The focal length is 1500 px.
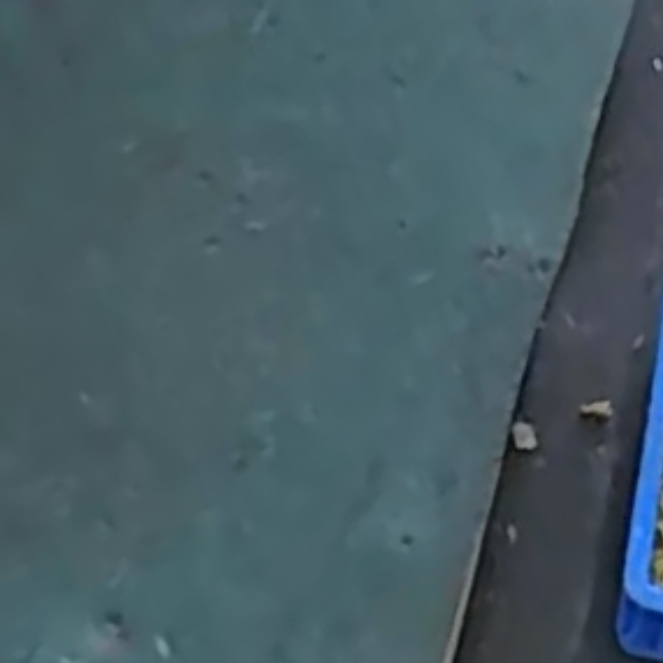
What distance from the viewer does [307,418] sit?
2.058 feet

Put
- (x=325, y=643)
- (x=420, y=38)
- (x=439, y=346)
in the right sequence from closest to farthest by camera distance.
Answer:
(x=325, y=643) < (x=439, y=346) < (x=420, y=38)

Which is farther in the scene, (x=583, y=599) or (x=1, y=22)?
(x=1, y=22)

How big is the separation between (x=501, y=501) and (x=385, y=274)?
0.392ft

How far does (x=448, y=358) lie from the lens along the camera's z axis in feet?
2.08

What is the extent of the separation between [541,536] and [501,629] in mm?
41

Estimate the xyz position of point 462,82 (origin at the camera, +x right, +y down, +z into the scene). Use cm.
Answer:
(6.4, -12.2, 72.8)

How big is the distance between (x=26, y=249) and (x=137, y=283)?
0.181ft

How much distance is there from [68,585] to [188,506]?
0.05 meters

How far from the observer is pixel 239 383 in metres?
0.64

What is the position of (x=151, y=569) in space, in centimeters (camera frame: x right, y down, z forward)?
(-6.9, 9.1, 59.4)

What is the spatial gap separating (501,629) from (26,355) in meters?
0.24

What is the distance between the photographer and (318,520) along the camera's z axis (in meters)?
0.60

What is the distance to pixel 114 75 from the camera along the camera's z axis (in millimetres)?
739

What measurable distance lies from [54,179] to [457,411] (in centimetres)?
22.6

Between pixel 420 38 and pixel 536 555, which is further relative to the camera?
pixel 420 38

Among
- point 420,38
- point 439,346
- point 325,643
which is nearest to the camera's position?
point 325,643

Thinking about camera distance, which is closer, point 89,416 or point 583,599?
point 583,599

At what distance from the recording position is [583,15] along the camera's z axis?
742 millimetres

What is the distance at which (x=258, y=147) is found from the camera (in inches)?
27.74

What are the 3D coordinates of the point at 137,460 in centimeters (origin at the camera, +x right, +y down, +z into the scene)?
(-7.8, 5.2, 62.0)

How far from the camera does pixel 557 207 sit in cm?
67.4

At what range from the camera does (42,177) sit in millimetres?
709
